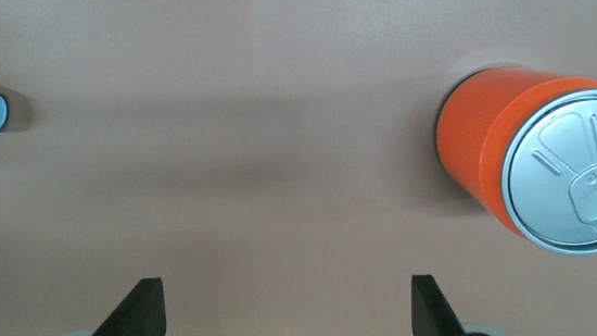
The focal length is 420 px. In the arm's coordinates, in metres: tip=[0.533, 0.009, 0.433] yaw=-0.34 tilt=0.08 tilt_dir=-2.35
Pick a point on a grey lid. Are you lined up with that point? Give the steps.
Grey lid: at (582, 164)
Where the gripper would land: (316, 113)
Gap right in the picture ≈ 0.255 m
Gap up in the picture ≈ -0.021 m
Picture right, in the arm's axes = (cos(yaw), sin(yaw)) = (cos(-0.34), sin(-0.34)) = (0.943, -0.333)
Picture up, in the arm's axes = (-sin(yaw), cos(yaw)) = (0.333, 0.943)
Move = gap right × picture right + gap up × picture up = 0.255 × (0.943, -0.333) + (-0.021) × (0.333, 0.943) = (0.233, -0.105) m
Goal = tip + move = (0.533, 0.009) + (0.233, -0.105) = (0.766, -0.096) m
Length of the move = √(0.233² + (-0.105)²) = 0.256 m
Lined up (within 0.02 m)? 0.256 ≥ 0.02, so no
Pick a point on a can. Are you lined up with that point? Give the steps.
Can: at (556, 151)
Where the gripper would land: (316, 113)
Gap right in the picture ≈ 0.229 m
Gap up in the picture ≈ -0.008 m
Picture right, in the arm's axes = (cos(yaw), sin(yaw)) = (cos(-0.34), sin(-0.34)) = (0.943, -0.333)
Picture up, in the arm's axes = (-sin(yaw), cos(yaw)) = (0.333, 0.943)
Move = gap right × picture right + gap up × picture up = 0.229 × (0.943, -0.333) + (-0.008) × (0.333, 0.943) = (0.213, -0.084) m
Goal = tip + move = (0.533, 0.009) + (0.213, -0.084) = (0.746, -0.075) m
Length of the move = √(0.213² + (-0.084)²) = 0.229 m
Lined up (within 0.02 m)? 0.229 ≥ 0.02, so no
